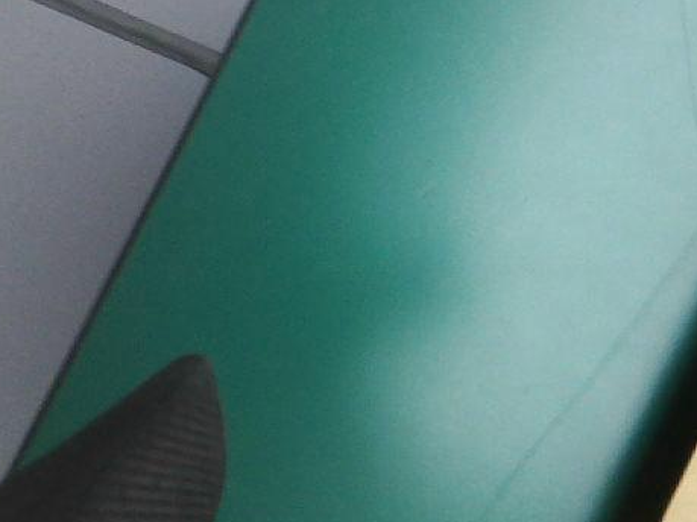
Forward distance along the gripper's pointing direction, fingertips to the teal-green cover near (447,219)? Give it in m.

0.144

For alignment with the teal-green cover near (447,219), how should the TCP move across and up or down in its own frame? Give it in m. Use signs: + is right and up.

[-0.003, -0.027]

